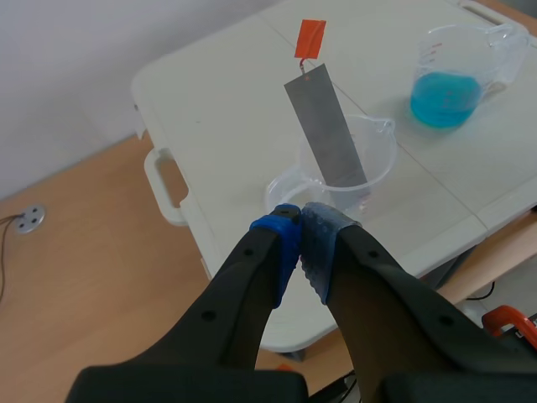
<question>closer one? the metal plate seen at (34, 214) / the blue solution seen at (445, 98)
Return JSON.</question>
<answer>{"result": "blue solution"}</answer>
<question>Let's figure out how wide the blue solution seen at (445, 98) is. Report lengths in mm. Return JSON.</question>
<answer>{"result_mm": 72}</answer>
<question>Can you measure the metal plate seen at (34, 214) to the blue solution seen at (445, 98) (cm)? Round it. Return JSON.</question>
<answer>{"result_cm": 83}</answer>
